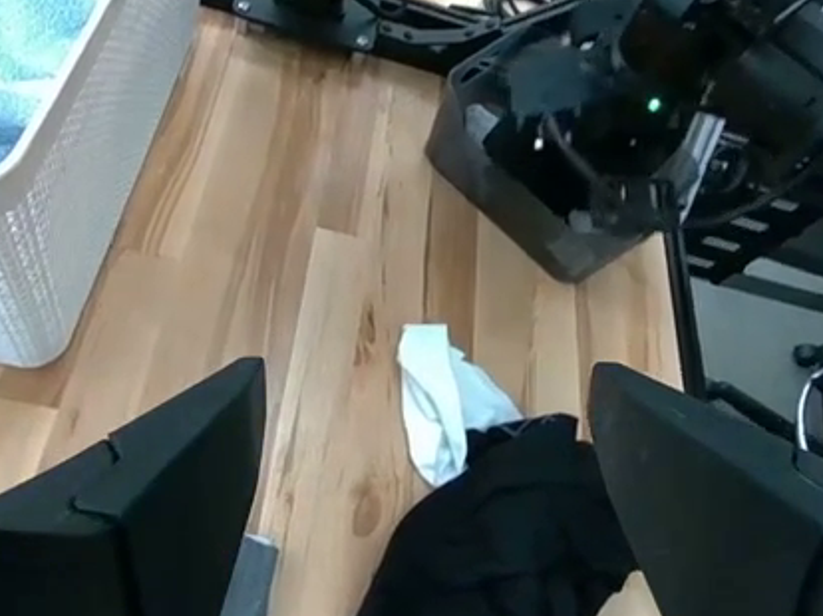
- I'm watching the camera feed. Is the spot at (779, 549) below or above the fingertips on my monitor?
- below
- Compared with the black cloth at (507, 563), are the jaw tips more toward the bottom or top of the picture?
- top
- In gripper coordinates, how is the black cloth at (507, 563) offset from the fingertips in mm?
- 66 mm right; 216 mm down; 195 mm forward
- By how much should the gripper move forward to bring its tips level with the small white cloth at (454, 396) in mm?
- 288 mm
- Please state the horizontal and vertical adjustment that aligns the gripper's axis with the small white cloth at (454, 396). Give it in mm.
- 44 mm right; 160 mm down
